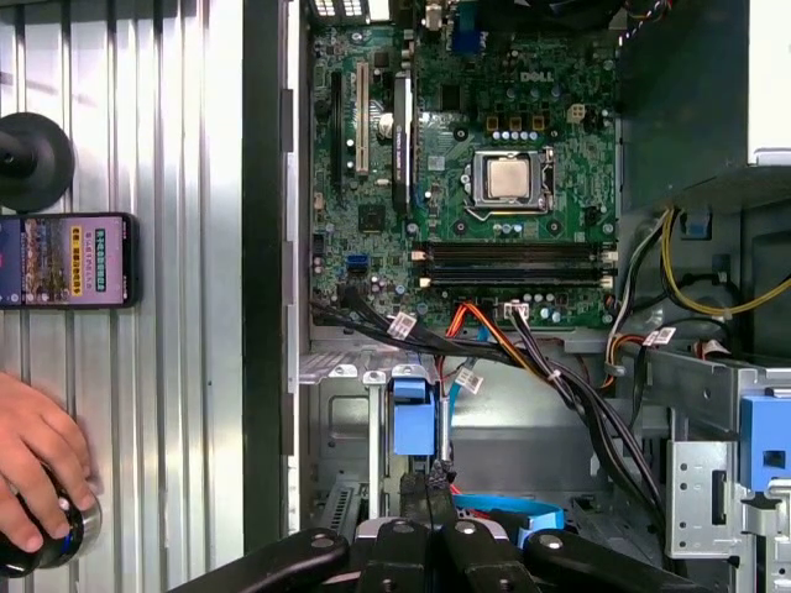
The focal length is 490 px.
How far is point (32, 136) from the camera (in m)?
0.41
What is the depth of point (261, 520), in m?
0.24
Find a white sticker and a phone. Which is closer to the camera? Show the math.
White sticker: pixel (404, 321), depth ≈ 32.2 cm
Phone: pixel (62, 260), depth ≈ 40.4 cm
Compare the depths: 32.2 < 40.4
Answer: white sticker
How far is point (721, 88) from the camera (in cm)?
27.2
